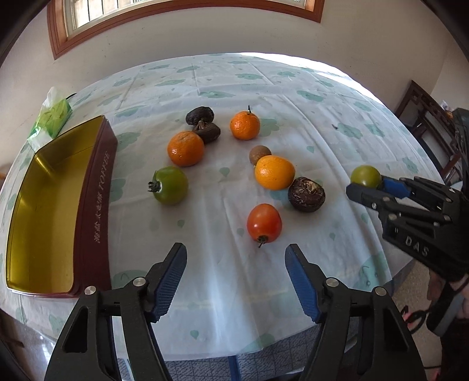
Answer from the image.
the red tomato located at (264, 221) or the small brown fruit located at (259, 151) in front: the red tomato
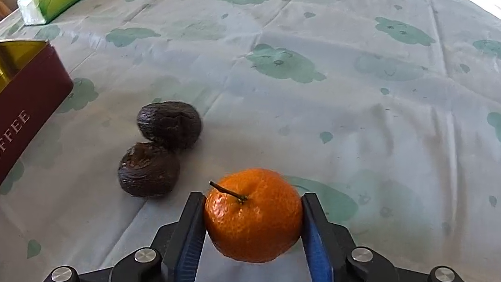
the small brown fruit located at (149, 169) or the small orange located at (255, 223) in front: the small orange
